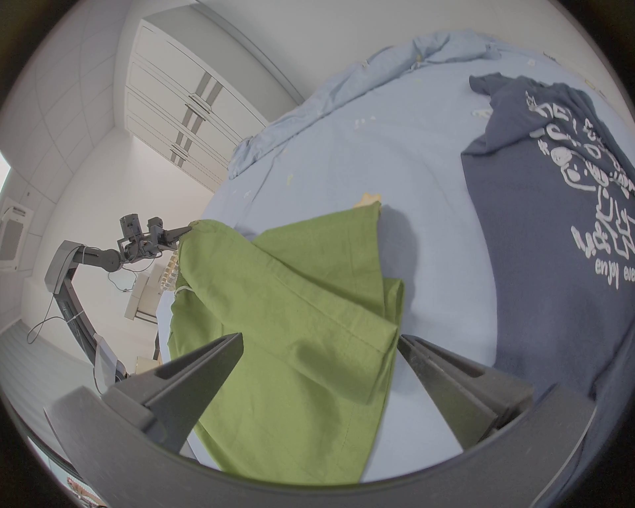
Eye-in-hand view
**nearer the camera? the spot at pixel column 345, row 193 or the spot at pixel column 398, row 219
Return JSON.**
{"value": "spot at pixel column 398, row 219"}

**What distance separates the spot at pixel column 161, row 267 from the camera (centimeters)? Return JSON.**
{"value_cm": 263.4}

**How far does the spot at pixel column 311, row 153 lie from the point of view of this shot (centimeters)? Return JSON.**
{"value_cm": 35.2}

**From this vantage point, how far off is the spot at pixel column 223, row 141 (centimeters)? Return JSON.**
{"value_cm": 127.2}

